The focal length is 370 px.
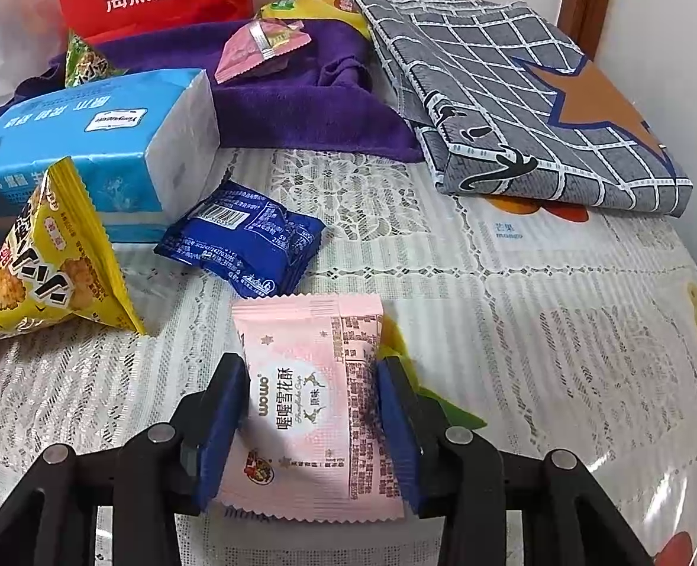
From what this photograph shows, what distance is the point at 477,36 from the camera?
0.31 meters

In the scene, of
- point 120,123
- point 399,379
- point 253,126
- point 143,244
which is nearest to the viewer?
point 399,379

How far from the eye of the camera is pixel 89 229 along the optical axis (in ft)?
0.34

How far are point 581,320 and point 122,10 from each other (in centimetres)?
49.8

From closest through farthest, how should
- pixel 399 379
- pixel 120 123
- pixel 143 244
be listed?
pixel 399 379 < pixel 120 123 < pixel 143 244

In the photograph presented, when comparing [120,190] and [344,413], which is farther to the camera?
[120,190]

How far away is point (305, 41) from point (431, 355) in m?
0.25

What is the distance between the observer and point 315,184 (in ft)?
0.62

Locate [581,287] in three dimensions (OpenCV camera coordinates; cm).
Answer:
(12.2, 0.3, 16.2)

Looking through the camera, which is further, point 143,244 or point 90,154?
point 143,244

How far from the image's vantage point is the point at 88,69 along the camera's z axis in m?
0.23

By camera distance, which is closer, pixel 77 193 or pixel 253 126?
pixel 77 193

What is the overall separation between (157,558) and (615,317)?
20.4 centimetres

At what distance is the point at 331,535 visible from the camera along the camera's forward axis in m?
0.09

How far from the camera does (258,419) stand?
97mm

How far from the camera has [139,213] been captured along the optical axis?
0.13 meters

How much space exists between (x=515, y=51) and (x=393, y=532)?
1.361 feet

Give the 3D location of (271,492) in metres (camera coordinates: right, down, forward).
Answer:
(-0.020, 0.060, 0.090)

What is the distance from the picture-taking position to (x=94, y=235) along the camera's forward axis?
105 mm

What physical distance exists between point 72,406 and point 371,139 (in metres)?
0.20

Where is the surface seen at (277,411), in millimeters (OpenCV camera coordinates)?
(-19, 37, 98)

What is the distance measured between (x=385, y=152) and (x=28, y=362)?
0.22m

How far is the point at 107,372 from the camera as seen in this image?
0.374 ft
